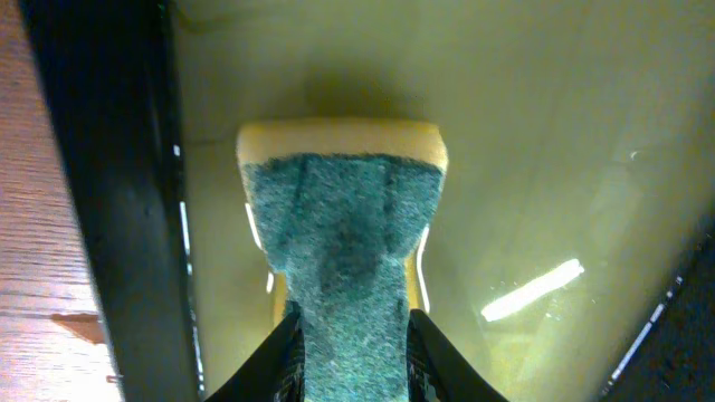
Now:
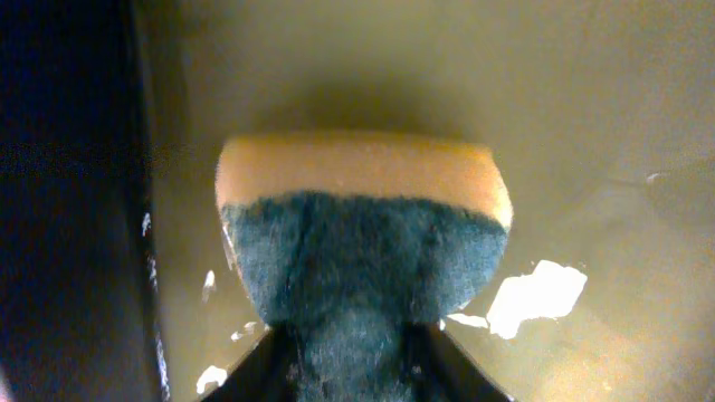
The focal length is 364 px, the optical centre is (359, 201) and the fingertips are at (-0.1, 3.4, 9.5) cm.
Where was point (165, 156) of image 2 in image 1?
[196, 144]
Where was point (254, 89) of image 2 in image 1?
[261, 80]
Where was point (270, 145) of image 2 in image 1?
[276, 128]
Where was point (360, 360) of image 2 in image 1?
[346, 283]
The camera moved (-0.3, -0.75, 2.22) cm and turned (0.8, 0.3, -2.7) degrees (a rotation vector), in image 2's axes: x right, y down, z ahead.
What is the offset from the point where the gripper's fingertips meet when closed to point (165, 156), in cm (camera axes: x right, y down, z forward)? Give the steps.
Match in image 1: (196, 144)
Lens distortion: small
With the camera's turn undone = (196, 144) rotated by (-0.8, -0.3, 2.7) degrees = (197, 141)
Disparity in x = 197 - 165 = 32 px
Pixels from centre = 197 - 359 = -162 px
Depth = (focal length · move right - pixels from centre · move ahead) / disparity = (364 · (-0.3) - (-162) · 2.22) / 32 = (-109.2 - (-359.64)) / 32 = 250.44 / 32 = 7.8 cm
Right of the camera = (x - centre x) · depth / focal length = (165 - 359) · 7.8 / 364 = -4.2 cm
Down from the camera = (y - centre y) · depth / focal length = (156 - 201) · 7.8 / 364 = -1.0 cm
Offset = (right, down, depth) - fingertips = (-4.2, -1.0, 7.8) - (-0.1, 3.4, 9.5) = (-4.1, -4.4, -1.7) cm
Between the fingers? no
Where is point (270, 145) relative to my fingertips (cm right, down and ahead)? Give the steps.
Match in image 1: (276, 128)
Lens distortion: small
With the camera's turn undone = (276, 128) rotated by (-0.8, -0.3, 2.7) degrees = (278, 129)
Disparity in y = 129 - 145 = -16 px
Pixels from centre = 129 - 201 = -72 px
Depth = (focal length · move down - pixels from centre · move ahead) / disparity = (364 · (-0.75) - (-72) · 2.22) / (-16) = (-273 - (-159.84)) / (-16) = -113.16 / (-16) = 7.1 cm
Right of the camera = (x - centre x) · depth / focal length = (270 - 359) · 7.1 / 364 = -1.7 cm
Down from the camera = (y - centre y) · depth / focal length = (145 - 201) · 7.1 / 364 = -1.1 cm
Offset = (right, down, depth) - fingertips = (-1.7, -1.1, 7.1) - (-0.1, 3.4, 9.5) = (-1.6, -4.5, -2.4) cm
Between the fingers? no
